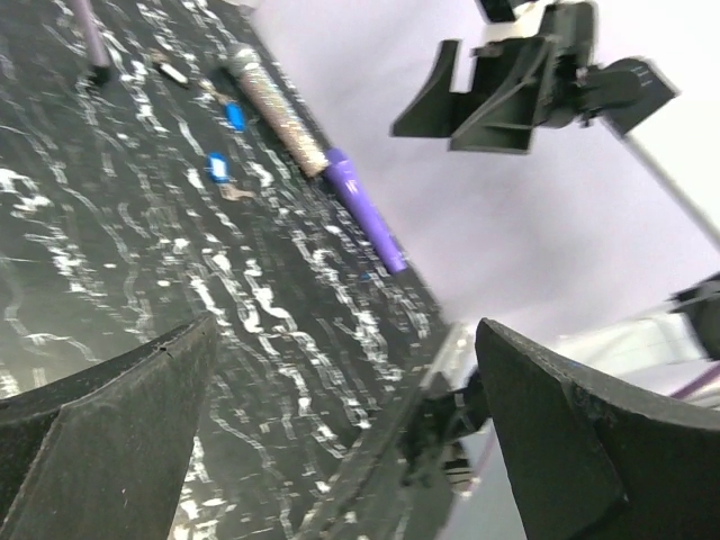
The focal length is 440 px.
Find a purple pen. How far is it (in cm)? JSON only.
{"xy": [341, 174], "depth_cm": 73.0}
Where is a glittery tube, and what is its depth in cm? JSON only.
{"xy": [245, 68], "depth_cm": 66.3}
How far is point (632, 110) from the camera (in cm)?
42.5
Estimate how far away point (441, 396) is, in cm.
62.7
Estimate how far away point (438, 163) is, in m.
0.79
